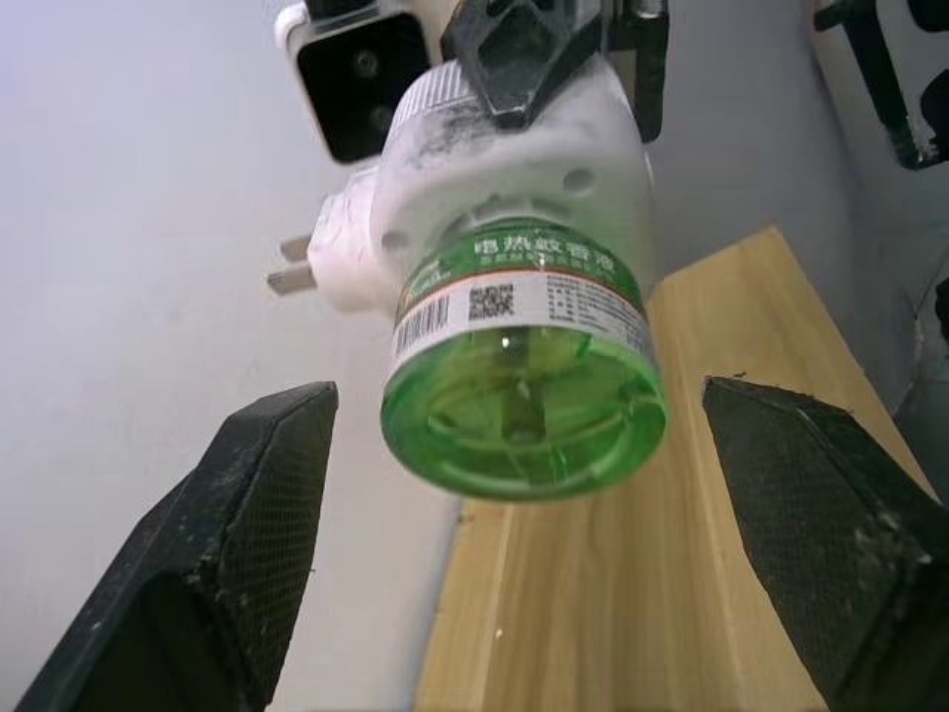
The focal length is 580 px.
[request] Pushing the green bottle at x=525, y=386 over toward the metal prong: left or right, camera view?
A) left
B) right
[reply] A) left
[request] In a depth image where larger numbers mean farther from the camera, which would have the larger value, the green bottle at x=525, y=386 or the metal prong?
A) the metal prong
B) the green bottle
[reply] A) the metal prong
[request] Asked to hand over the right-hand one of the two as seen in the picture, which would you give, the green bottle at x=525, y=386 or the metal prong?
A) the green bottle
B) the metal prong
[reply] A) the green bottle
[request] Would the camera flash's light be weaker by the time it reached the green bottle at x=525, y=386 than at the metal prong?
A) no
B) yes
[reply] A) no
